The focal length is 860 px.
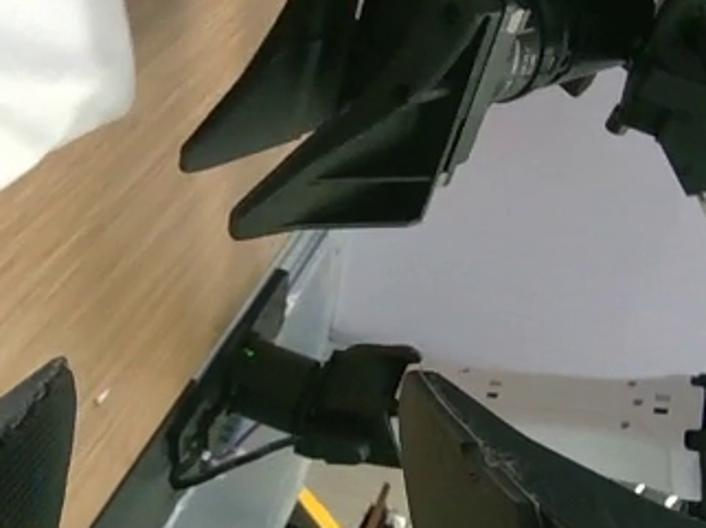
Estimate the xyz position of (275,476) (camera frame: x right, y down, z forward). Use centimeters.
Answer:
(-8.9, 24.0, 97.0)

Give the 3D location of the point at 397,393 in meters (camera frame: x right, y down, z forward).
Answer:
(0.030, 0.091, 0.615)

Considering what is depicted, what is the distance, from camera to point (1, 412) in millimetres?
109

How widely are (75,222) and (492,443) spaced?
303mm

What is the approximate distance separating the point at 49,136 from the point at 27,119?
18 mm

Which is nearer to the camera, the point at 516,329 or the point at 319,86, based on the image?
the point at 319,86

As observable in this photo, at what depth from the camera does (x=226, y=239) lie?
22.80 inches

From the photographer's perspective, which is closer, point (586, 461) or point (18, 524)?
point (18, 524)

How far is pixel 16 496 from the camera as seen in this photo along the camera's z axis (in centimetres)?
10.0

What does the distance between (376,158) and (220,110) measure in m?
0.066

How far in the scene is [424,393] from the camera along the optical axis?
12.6 cm

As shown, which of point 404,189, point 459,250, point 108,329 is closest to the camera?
point 404,189

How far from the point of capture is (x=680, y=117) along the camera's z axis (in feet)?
1.215

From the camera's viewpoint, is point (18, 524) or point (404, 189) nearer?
point (18, 524)

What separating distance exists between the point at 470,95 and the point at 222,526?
59.8 cm

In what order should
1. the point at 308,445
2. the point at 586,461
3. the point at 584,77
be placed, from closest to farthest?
the point at 584,77
the point at 586,461
the point at 308,445

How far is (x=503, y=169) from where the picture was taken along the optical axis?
0.856 m

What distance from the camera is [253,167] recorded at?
0.584 metres

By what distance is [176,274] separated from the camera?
508 mm

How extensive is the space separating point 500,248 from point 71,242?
594 mm

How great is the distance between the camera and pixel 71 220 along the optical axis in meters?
0.367

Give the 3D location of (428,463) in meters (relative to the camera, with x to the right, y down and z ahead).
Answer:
(0.010, 0.027, 0.118)

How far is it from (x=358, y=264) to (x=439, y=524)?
2.852 ft
